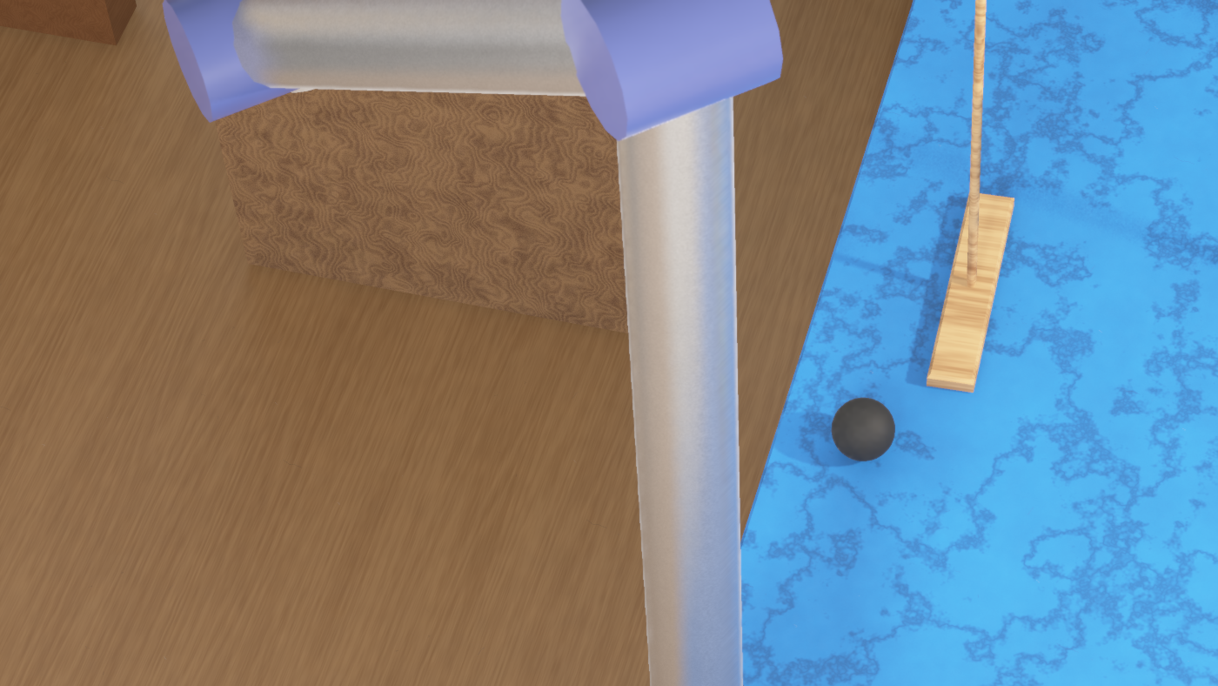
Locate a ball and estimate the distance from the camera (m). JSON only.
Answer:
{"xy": [863, 429], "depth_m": 2.042}

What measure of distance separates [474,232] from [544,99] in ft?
0.763

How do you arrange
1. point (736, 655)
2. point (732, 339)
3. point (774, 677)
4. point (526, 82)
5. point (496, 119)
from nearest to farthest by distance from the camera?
point (526, 82), point (732, 339), point (736, 655), point (774, 677), point (496, 119)

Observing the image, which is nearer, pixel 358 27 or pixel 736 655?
pixel 358 27

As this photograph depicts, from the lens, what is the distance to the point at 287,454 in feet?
10.798

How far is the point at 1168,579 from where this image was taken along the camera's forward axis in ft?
6.564

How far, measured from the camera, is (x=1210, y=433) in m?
2.067

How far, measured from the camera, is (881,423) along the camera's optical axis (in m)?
2.045

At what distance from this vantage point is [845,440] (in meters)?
2.048

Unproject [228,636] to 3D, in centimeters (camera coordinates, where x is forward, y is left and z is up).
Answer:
(315.8, 36.4, -28.1)

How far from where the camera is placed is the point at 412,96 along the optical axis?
3.162m

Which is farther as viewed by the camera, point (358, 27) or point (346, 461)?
point (346, 461)

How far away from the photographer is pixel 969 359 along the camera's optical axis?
2102mm

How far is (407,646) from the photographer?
3.138m

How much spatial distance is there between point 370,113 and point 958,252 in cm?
115.1

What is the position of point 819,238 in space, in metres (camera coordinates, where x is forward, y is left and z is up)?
(3.424, -0.219, 0.108)

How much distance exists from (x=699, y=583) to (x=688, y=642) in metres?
0.054

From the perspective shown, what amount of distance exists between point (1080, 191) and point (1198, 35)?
16.8 cm
